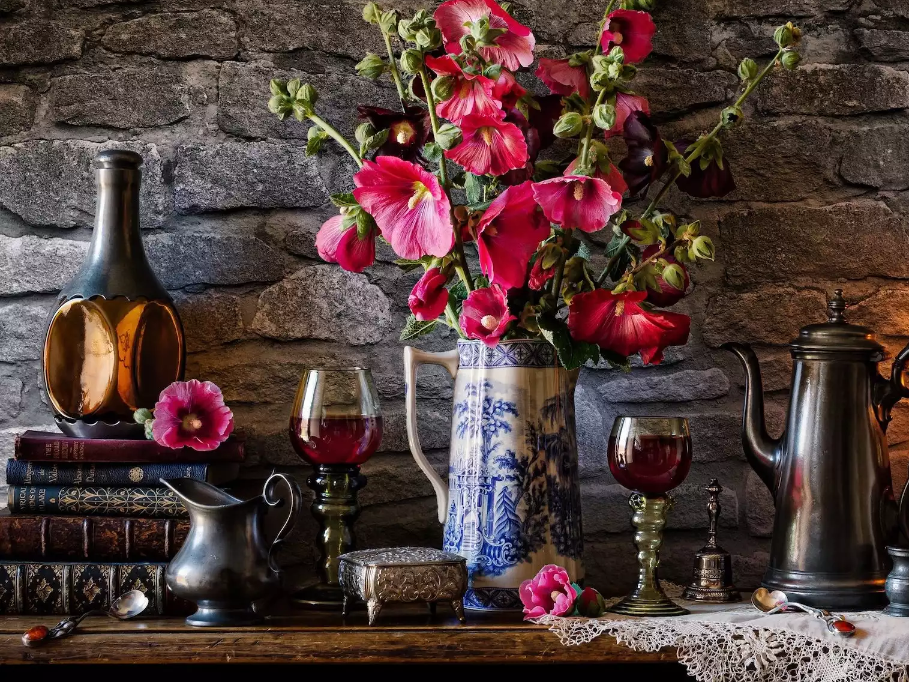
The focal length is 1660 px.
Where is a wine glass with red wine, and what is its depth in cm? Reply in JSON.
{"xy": [335, 462], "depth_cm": 127.1}
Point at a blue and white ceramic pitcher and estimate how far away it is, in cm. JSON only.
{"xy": [506, 464], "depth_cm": 122.8}
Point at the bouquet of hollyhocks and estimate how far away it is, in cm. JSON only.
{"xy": [522, 188], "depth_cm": 117.7}
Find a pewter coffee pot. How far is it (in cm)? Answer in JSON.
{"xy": [839, 460], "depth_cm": 124.4}
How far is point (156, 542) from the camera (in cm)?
123.4
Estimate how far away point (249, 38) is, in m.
1.412
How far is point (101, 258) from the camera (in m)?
1.318
